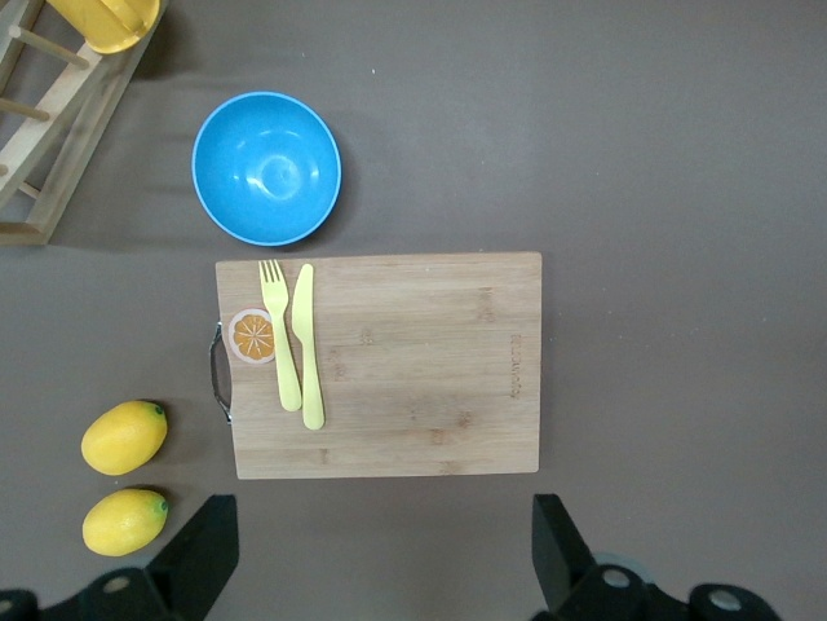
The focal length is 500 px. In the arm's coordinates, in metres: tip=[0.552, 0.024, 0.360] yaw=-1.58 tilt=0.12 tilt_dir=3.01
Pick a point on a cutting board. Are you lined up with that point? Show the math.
Cutting board: pixel (429, 337)
Going straight down, the gripper lands at: (412, 306)
Error right in the picture ≈ 0.017 m
Error up in the picture ≈ -0.033 m
Picture right, in the arm's axes = (cos(yaw), sin(yaw)) = (cos(-1.58), sin(-1.58)) = (-0.009, -1.000)
Picture up, in the arm's axes = (-sin(yaw), cos(yaw)) = (1.000, -0.009)
Move = error right * picture right + error up * picture up = 0.017 * (-0.009, -1.000) + (-0.033) * (1.000, -0.009) = (-0.033, -0.017) m
Goal = tip + move = (0.552, 0.024) + (-0.033, -0.017) = (0.519, 0.007) m
Length of the move = sqrt((-0.033)^2 + (-0.017)^2) = 0.037 m
Lined up (within 0.02 m)? 0.037 >= 0.02, so no
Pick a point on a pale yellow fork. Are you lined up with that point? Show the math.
Pale yellow fork: pixel (274, 285)
Going straight down, the gripper lands at: (412, 306)
Error right in the picture ≈ -0.138 m
Error up in the picture ≈ 0.024 m
Picture right, in the arm's axes = (cos(yaw), sin(yaw)) = (cos(-1.58), sin(-1.58)) = (-0.009, -1.000)
Picture up, in the arm's axes = (-sin(yaw), cos(yaw)) = (1.000, -0.009)
Move = error right * picture right + error up * picture up = -0.138 * (-0.009, -1.000) + 0.024 * (1.000, -0.009) = (0.025, 0.138) m
Goal = tip + move = (0.552, 0.024) + (0.025, 0.138) = (0.577, 0.162) m
Length of the move = sqrt(0.025^2 + 0.138^2) = 0.140 m
Lined up (within 0.02 m)? 0.140 >= 0.02, so no
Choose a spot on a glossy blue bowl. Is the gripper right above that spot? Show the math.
Glossy blue bowl: pixel (265, 154)
Going straight down, the gripper lands at: (412, 306)
Error right in the picture ≈ -0.139 m
Error up in the picture ≈ 0.151 m
Picture right, in the arm's axes = (cos(yaw), sin(yaw)) = (cos(-1.58), sin(-1.58)) = (-0.009, -1.000)
Picture up, in the arm's axes = (-sin(yaw), cos(yaw)) = (1.000, -0.009)
Move = error right * picture right + error up * picture up = -0.139 * (-0.009, -1.000) + 0.151 * (1.000, -0.009) = (0.152, 0.138) m
Goal = tip + move = (0.552, 0.024) + (0.152, 0.138) = (0.704, 0.162) m
Length of the move = sqrt(0.152^2 + 0.138^2) = 0.205 m
Lined up (within 0.02 m)? 0.205 >= 0.02, so no
